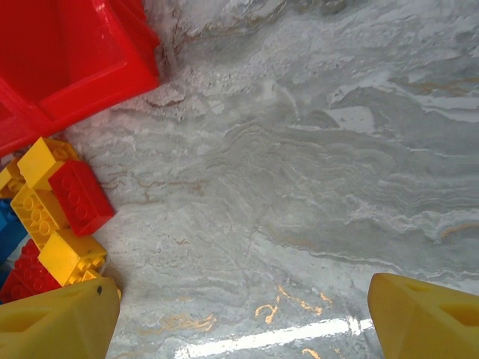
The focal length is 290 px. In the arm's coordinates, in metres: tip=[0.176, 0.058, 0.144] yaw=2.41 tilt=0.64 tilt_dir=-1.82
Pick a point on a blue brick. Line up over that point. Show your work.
Blue brick: at (12, 229)
Spot straight below the gripper: (300, 245)
Gap right in the picture ≈ -0.274 m
Gap up in the picture ≈ 0.011 m
Picture right, in the arm's axes = (cos(yaw), sin(yaw)) = (cos(2.41), sin(2.41)) = (-0.744, 0.668)
Picture up, in the arm's axes = (-sin(yaw), cos(yaw)) = (-0.668, -0.744)
Move = gap right × picture right + gap up × picture up = -0.274 × (-0.744, 0.668) + 0.011 × (-0.668, -0.744) = (0.197, -0.191) m
Goal = tip + move = (0.176, 0.058) + (0.197, -0.191) = (0.373, -0.133) m
Length of the move = √(0.197² + (-0.191)²) = 0.274 m
Lined up before the move (within 0.02 m)? 0.274 ≥ 0.02, so no
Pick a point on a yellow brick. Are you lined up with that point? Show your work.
Yellow brick: at (49, 153)
Spot straight below the gripper: (300, 245)
Gap right in the picture ≈ -0.217 m
Gap up in the picture ≈ 0.080 m
Picture right, in the arm's axes = (cos(yaw), sin(yaw)) = (cos(2.41), sin(2.41)) = (-0.744, 0.668)
Picture up, in the arm's axes = (-sin(yaw), cos(yaw)) = (-0.668, -0.744)
Move = gap right × picture right + gap up × picture up = -0.217 × (-0.744, 0.668) + 0.080 × (-0.668, -0.744) = (0.108, -0.204) m
Goal = tip + move = (0.176, 0.058) + (0.108, -0.204) = (0.284, -0.146) m
Length of the move = √(0.108² + (-0.204)²) = 0.231 m
Lined up (within 0.02 m)? 0.231 ≥ 0.02, so no
